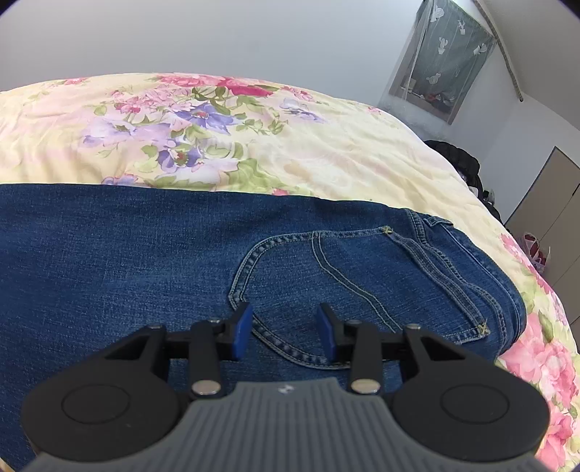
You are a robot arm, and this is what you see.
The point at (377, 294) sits 19 centimetres from the camera.
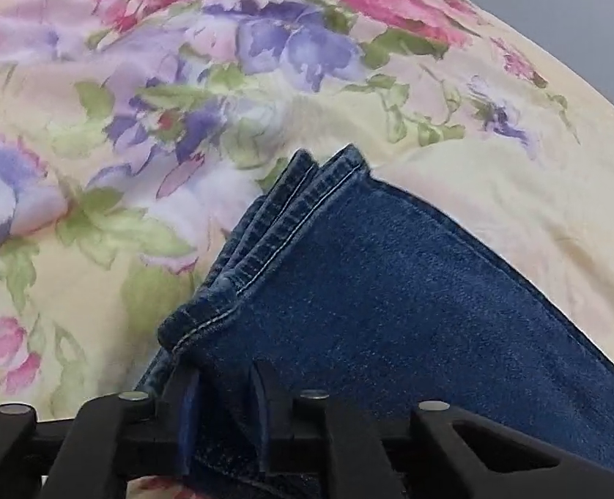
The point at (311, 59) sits 34 centimetres from the camera.
